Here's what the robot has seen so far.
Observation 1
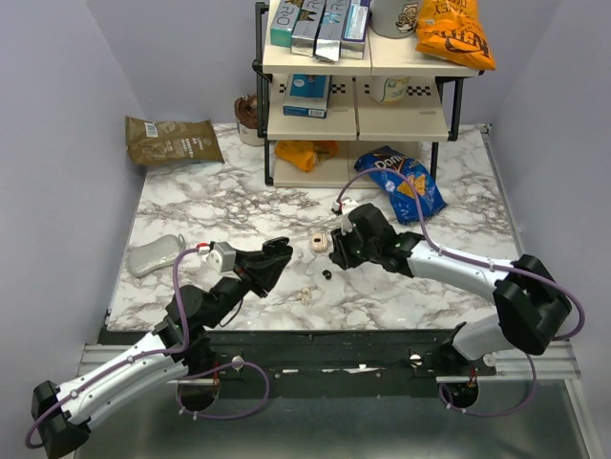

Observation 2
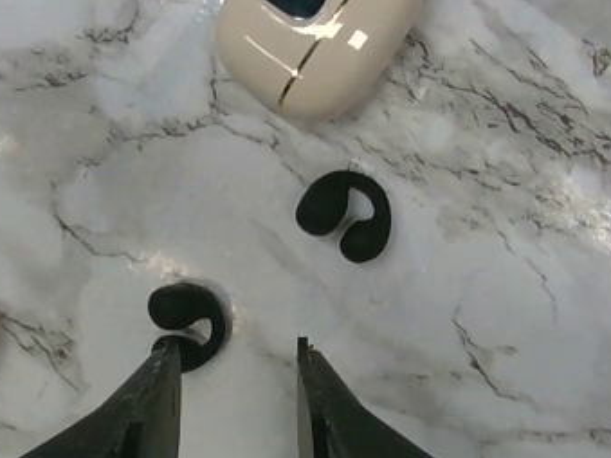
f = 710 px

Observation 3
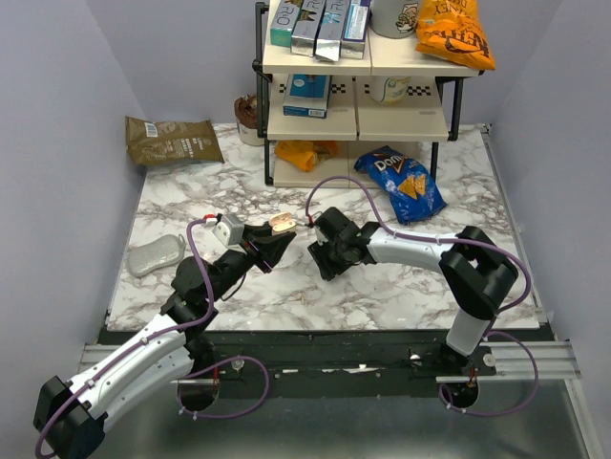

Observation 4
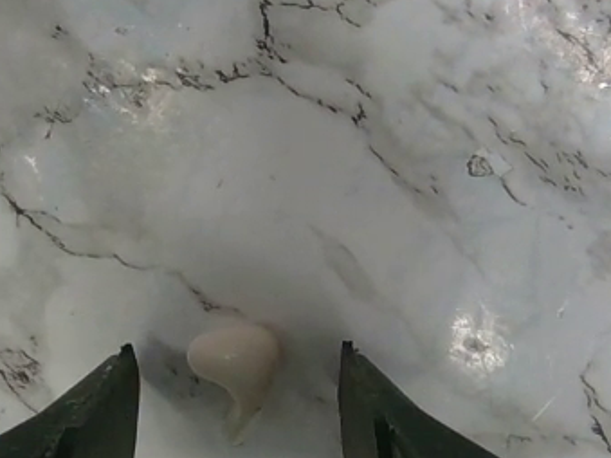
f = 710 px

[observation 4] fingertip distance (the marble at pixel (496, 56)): 79 mm
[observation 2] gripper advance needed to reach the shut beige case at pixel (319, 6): 82 mm
